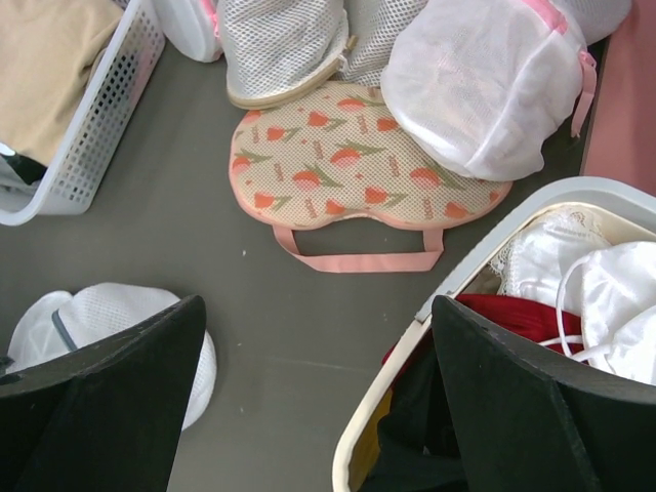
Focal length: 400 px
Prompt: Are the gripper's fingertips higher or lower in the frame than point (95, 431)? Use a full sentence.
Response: In the frame, the gripper's fingertips appear higher than point (95, 431).

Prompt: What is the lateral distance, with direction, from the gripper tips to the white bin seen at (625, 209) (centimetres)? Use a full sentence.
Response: The lateral shift required before the jaws line up with the white bin seen at (625, 209) is 18.6 centimeters right.

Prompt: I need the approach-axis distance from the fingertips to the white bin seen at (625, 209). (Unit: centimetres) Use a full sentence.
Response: The remaining forward travel before the fingers are even with the white bin seen at (625, 209) is 9.4 centimeters.

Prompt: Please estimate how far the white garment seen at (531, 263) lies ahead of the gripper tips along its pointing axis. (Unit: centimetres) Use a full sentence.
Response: The along-axis distance from the fingertips to the white garment seen at (531, 263) works out to 7.5 centimeters.

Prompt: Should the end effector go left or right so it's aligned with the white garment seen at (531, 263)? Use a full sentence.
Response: Relative to my fingers, the white garment seen at (531, 263) is on my right.

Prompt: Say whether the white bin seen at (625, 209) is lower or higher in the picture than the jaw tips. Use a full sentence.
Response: In the picture, the white bin seen at (625, 209) appears higher than the jaw tips.

